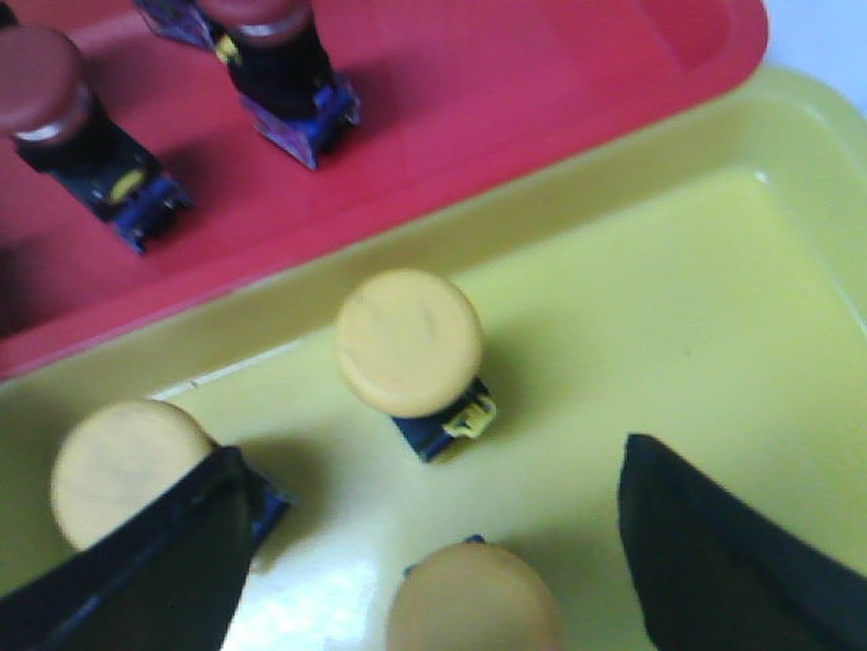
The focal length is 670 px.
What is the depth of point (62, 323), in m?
0.222
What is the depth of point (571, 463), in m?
0.224
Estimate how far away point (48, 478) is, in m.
0.231
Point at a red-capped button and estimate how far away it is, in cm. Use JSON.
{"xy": [41, 61], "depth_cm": 19.8}
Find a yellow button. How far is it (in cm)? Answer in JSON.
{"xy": [408, 345], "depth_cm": 16.6}
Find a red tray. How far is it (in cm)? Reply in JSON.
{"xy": [480, 94], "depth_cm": 28.1}
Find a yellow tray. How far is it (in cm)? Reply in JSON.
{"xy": [667, 284], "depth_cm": 24.4}
